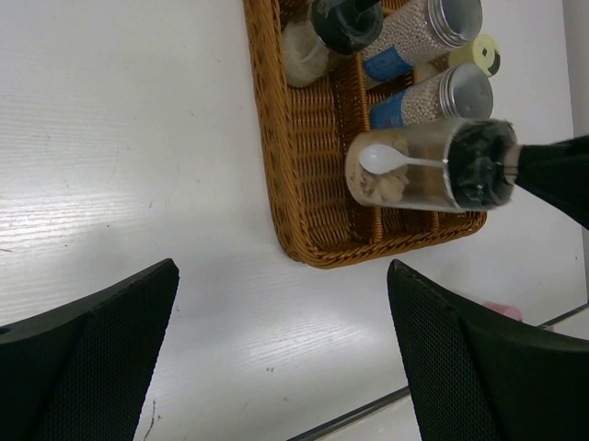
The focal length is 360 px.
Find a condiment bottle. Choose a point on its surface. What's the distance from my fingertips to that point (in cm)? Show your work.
Where the fingertips would meet: at (279, 264), depth ≈ 14.9 cm
Condiment bottle: at (458, 92), depth ≈ 30.8 cm
Forward = object depth - fingertip depth = 30.8 - 14.9 = 15.9 cm
Right of the fingertips ≈ 14.7 cm
Down from the fingertips ≈ -13.0 cm
Distance = √(forward² + right² + down²) = √(15.9² + 14.7² + (-13.0)²) = 25.3 cm
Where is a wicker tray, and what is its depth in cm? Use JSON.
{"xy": [309, 124], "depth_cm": 41.1}
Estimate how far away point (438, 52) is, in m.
0.339
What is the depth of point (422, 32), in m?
0.324
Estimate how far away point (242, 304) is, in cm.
37.3
